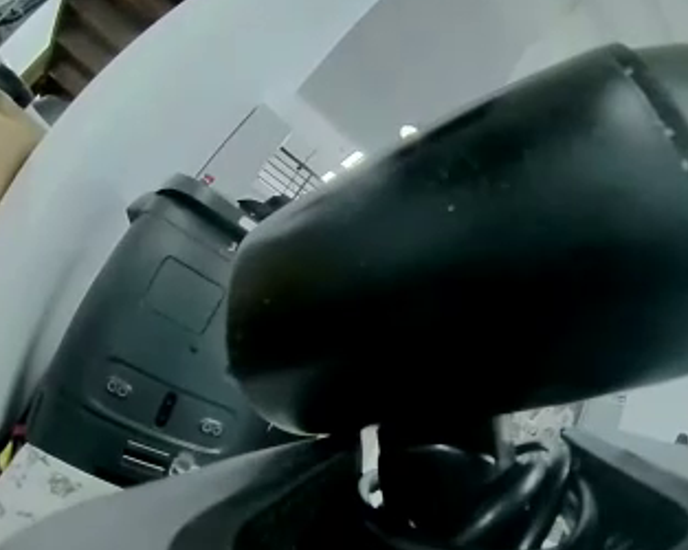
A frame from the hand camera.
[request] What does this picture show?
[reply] It shows a tilted close-up indoor view of a big black rounded object in front of a dark grey, bin-like container, with pale walls and bright lights behind.
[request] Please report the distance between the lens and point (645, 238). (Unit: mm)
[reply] Around 44 mm
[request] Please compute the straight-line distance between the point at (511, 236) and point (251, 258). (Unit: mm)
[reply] Around 84 mm
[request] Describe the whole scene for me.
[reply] A large, smooth black rounded object fills much of the view, with dark cables below it. To its left is a dark grey plastic container that looks like a bin, beside a pale curved surface. Brown steps show in the top left corner, and bright lights glow in the background.
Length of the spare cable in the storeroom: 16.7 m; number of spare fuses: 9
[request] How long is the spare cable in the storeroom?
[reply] The spare cable is 16.7 m long.
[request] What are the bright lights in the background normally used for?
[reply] They are normally used to light up a room.
